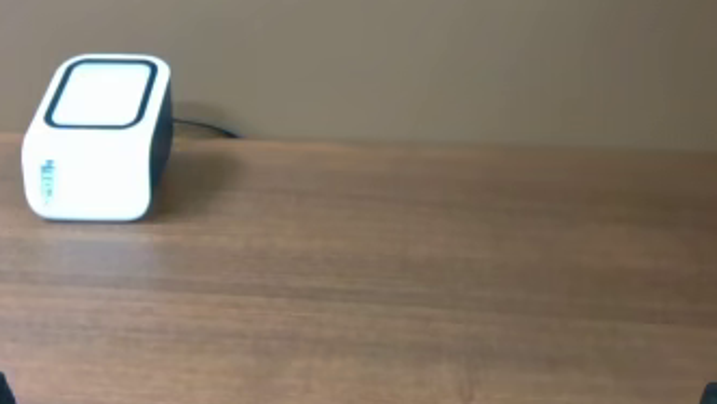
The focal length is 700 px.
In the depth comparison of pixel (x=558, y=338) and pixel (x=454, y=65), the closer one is pixel (x=558, y=338).
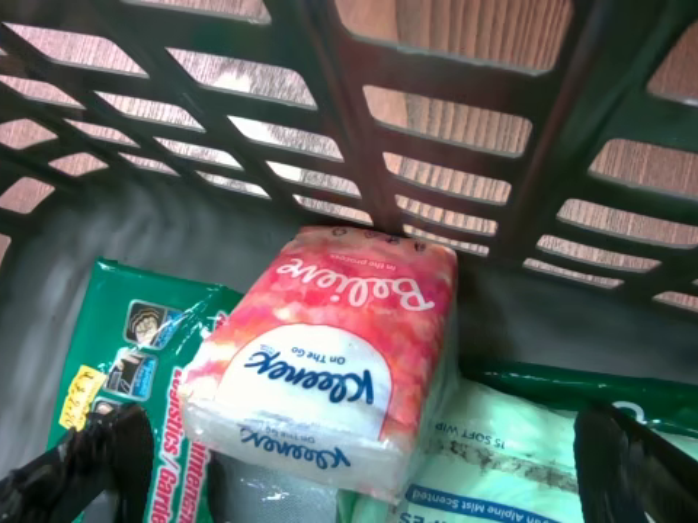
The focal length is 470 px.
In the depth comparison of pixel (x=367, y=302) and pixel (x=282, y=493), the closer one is pixel (x=367, y=302).
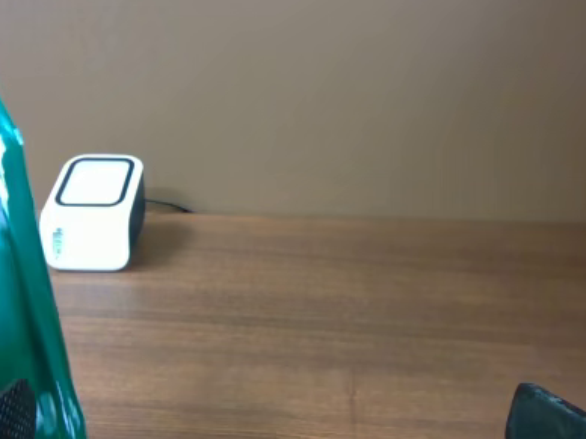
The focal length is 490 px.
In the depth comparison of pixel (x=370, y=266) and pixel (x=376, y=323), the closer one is pixel (x=376, y=323).
